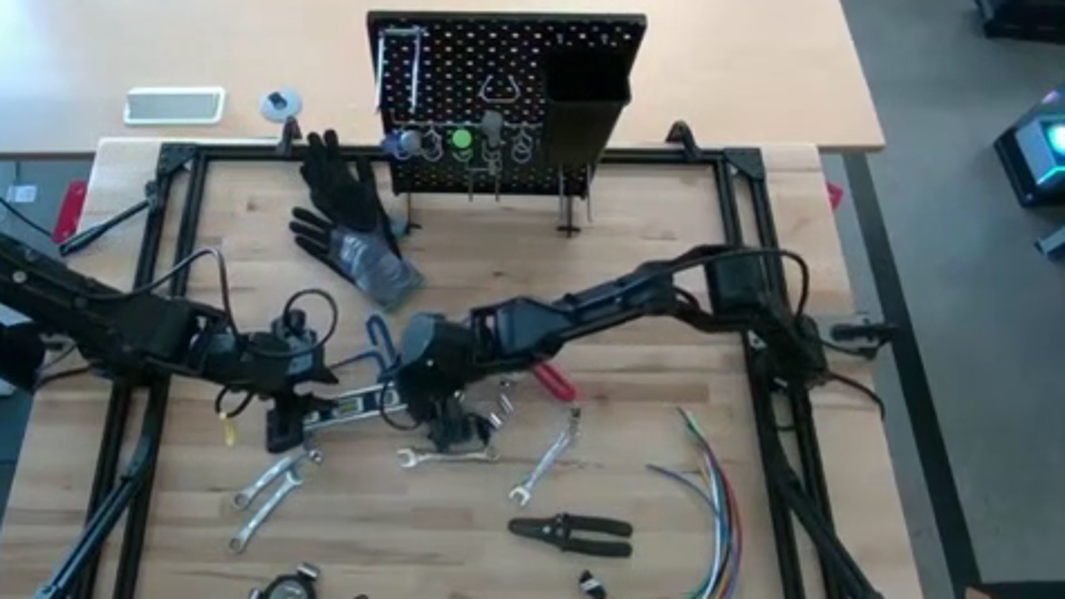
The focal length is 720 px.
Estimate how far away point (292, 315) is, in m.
0.926
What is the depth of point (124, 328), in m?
0.756
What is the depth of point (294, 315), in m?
0.926
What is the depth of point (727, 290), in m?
0.718
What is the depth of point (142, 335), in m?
0.762
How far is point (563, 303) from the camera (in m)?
0.801
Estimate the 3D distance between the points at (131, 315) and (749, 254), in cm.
65.2
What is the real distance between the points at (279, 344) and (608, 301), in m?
0.361
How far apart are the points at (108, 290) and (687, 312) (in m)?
0.602
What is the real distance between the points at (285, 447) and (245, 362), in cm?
14.6
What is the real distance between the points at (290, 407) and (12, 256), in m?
0.345
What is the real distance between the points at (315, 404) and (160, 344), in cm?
22.0
